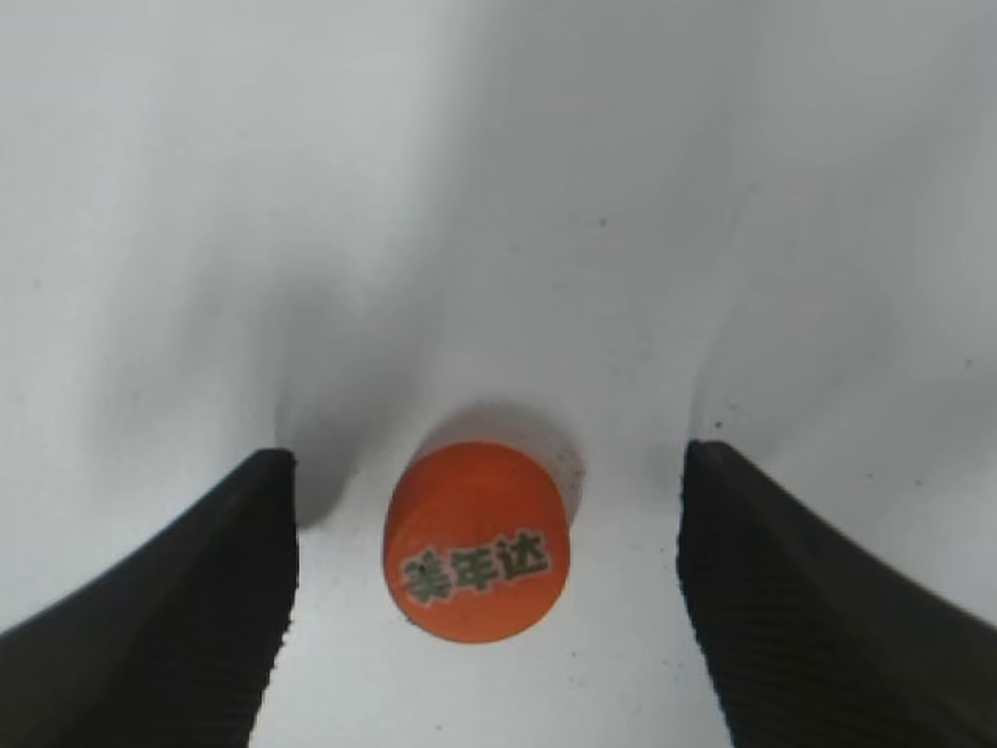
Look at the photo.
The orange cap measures 1.0 inches across.
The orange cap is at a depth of 4.2 inches.
